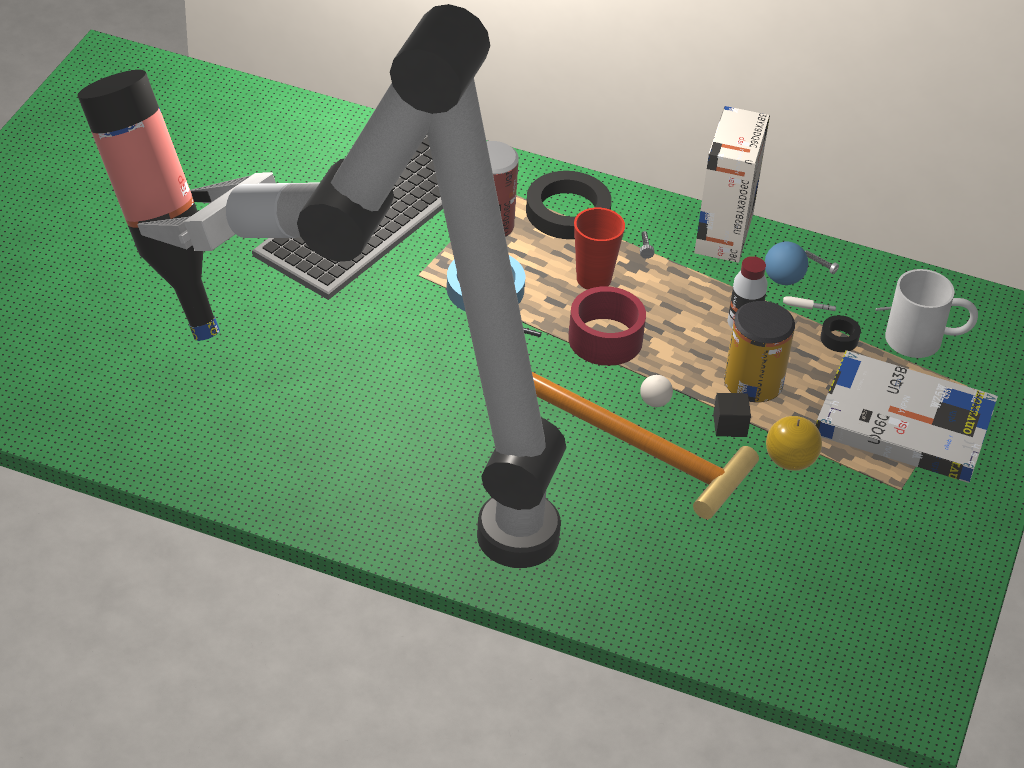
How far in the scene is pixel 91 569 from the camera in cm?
332.1

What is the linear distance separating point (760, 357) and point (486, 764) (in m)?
0.82

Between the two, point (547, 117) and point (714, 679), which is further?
point (547, 117)

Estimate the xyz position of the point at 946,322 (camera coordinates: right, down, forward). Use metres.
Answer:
(0.548, -0.078, 2.748)

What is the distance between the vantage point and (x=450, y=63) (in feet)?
6.67

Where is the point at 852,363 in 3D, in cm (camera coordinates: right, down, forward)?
(42.4, -2.6, 271.1)

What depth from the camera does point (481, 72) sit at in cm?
335.3

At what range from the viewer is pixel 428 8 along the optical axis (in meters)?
3.31

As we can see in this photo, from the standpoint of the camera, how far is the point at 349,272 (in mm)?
2803

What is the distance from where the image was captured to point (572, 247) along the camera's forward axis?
2.88 metres

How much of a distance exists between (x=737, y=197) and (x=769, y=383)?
0.28 metres

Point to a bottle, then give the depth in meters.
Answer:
[748, 285], 2.725 meters

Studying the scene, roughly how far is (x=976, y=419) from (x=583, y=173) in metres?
0.65

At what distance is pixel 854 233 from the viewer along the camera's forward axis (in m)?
3.30

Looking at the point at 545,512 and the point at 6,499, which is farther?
the point at 6,499

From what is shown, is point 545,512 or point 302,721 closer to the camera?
point 545,512

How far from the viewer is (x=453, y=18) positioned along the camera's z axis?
206.9 centimetres

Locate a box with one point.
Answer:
[731, 183]

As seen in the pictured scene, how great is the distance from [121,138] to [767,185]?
4.222 feet
